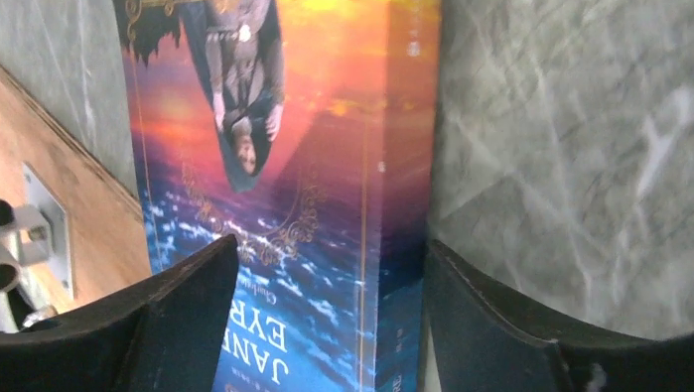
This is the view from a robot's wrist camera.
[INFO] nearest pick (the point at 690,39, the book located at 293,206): point at 690,39
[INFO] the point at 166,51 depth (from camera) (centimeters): 17.7
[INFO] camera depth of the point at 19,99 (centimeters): 38.0
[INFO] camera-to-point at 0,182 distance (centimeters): 49.2
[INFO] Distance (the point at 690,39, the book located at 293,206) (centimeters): 11.7
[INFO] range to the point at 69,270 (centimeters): 38.4
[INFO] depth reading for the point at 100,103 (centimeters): 30.0
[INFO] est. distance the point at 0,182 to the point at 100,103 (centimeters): 30.3
